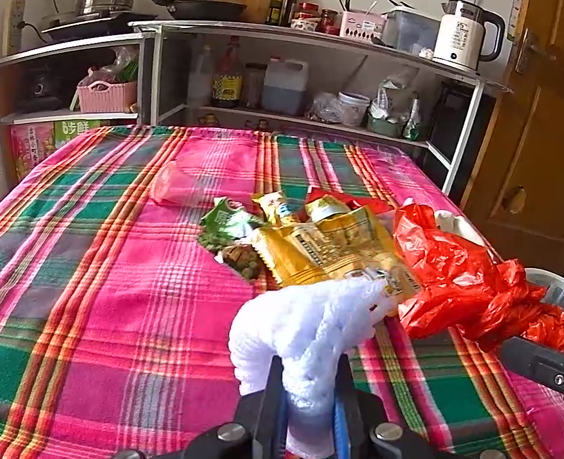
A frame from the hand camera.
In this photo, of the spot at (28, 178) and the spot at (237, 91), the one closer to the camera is the spot at (28, 178).
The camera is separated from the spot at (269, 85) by 1.217 m.
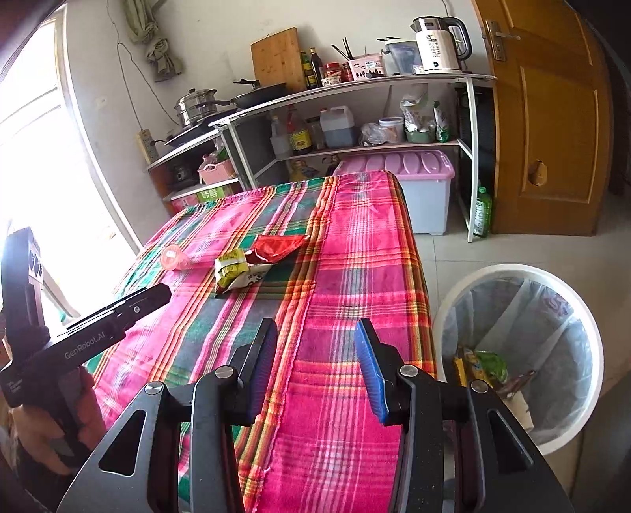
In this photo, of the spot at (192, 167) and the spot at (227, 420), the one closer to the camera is the spot at (227, 420).
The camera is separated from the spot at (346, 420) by 0.144 m.
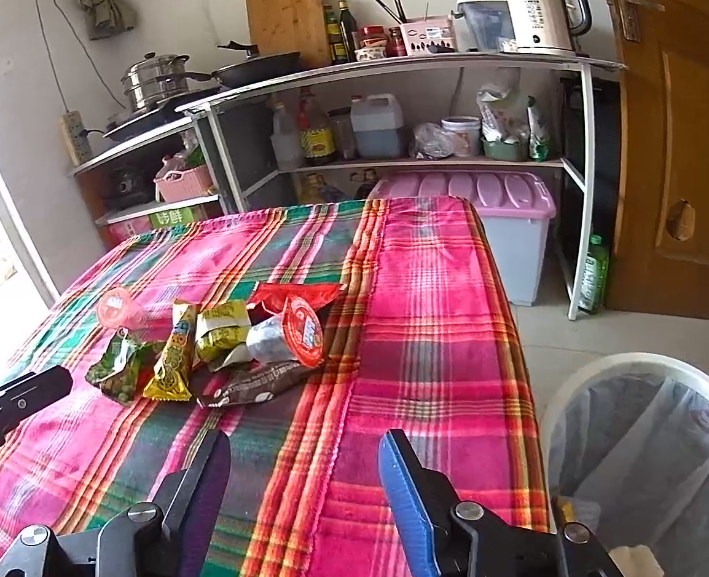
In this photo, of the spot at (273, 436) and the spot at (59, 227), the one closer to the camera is the spot at (273, 436).
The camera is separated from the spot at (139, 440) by 0.212 m.
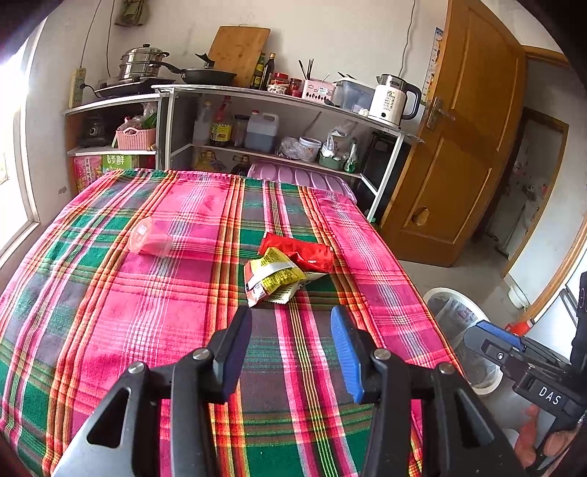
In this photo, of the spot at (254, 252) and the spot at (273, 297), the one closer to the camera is the spot at (273, 297).
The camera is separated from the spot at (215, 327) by 0.186 m.
